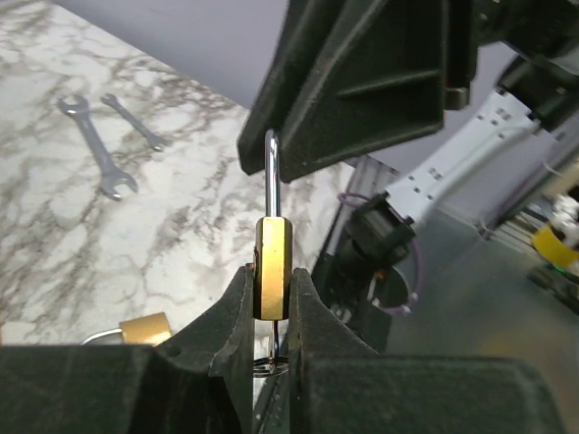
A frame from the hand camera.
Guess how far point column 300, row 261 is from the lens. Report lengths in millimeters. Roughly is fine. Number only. 605
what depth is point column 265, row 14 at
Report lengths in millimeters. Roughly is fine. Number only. 719
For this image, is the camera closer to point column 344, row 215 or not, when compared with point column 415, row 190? no
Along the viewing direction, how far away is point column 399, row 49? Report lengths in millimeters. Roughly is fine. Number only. 160
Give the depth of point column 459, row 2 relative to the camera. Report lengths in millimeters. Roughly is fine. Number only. 162
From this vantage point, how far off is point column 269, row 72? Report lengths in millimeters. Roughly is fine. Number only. 153
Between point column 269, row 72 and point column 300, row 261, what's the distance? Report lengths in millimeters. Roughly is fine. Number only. 469
